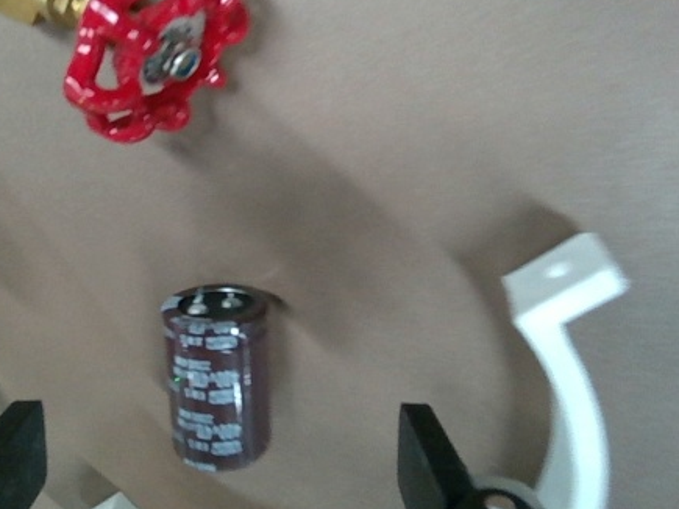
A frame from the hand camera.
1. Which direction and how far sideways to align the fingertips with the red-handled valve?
left 0.5 inches
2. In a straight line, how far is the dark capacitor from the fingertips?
0.7 inches
